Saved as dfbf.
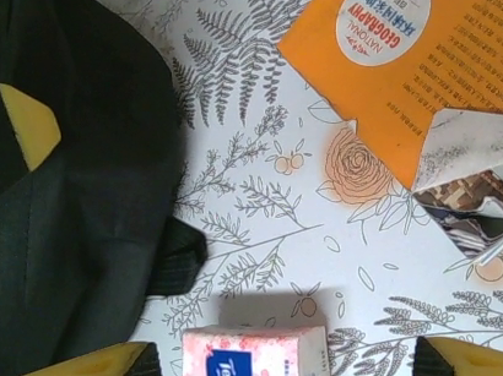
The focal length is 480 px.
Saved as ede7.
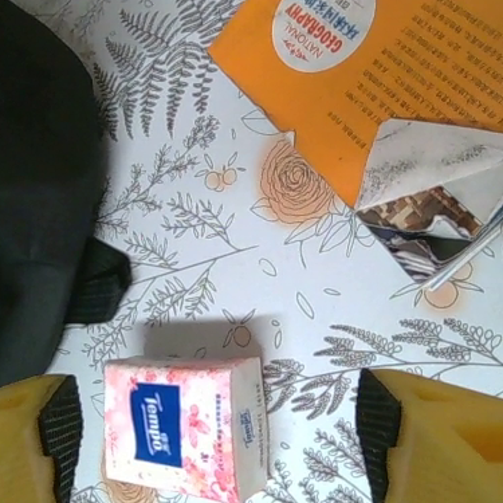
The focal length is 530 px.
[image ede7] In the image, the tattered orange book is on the right.
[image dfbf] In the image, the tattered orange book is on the right.
